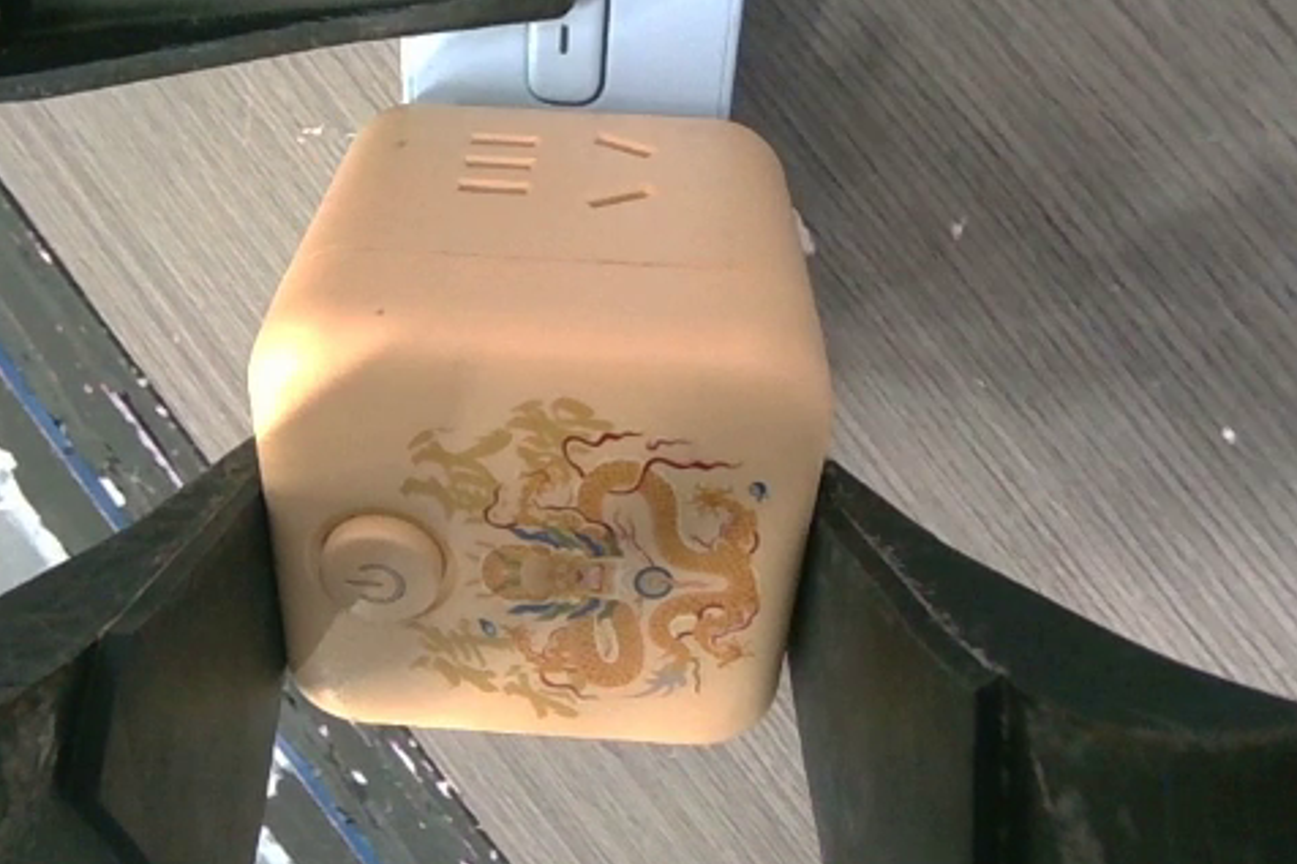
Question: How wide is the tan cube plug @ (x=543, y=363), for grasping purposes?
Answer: 5.4 cm.

